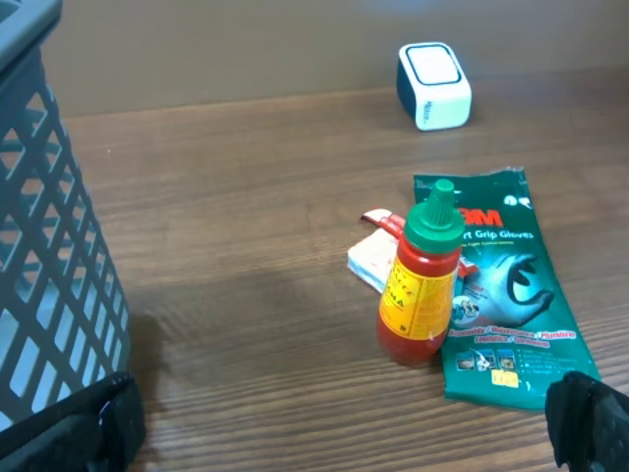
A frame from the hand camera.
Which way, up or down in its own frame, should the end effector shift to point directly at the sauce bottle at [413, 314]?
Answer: down
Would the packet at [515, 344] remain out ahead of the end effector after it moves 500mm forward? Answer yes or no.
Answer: no
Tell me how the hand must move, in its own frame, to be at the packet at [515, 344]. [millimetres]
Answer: right 143mm, down 176mm and forward 231mm
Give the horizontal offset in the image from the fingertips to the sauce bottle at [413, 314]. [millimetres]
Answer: right 47mm
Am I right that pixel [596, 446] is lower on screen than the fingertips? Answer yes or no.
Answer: yes
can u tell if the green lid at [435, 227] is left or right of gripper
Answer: right
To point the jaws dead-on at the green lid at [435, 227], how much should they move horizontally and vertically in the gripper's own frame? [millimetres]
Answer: right 55mm and down 46mm
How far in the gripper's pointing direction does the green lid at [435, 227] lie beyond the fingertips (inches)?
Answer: 7.6in
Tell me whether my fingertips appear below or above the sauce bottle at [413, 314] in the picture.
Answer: below
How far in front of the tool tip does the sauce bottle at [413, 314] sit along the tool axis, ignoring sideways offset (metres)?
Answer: 0.203m
